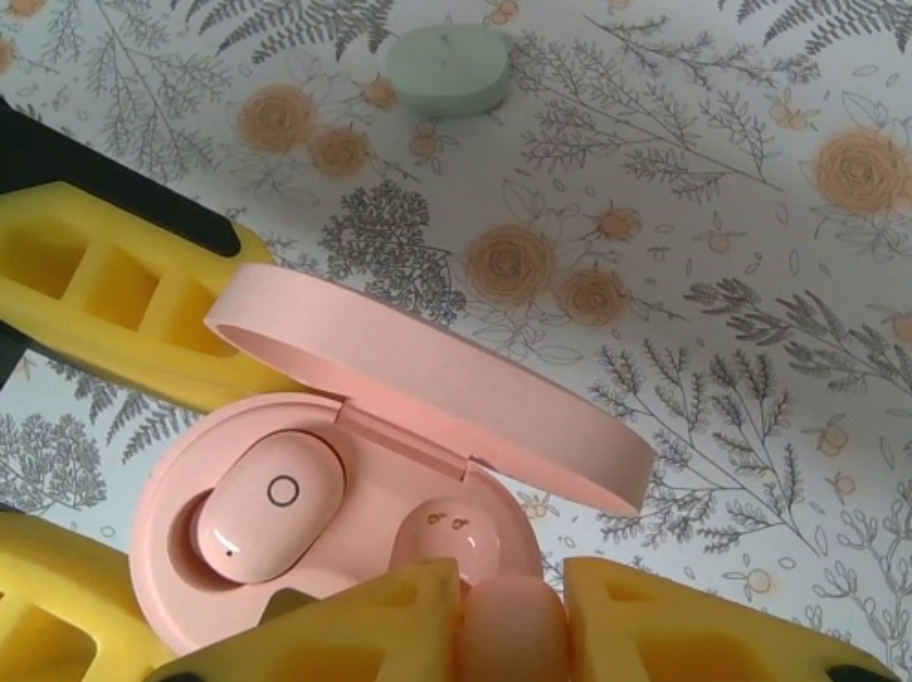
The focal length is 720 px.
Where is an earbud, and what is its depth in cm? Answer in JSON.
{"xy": [279, 497], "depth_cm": 9.3}
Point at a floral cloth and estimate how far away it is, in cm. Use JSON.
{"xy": [764, 204], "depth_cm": 33.8}
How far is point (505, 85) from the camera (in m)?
0.352
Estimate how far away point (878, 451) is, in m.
0.302
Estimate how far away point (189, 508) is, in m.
0.098
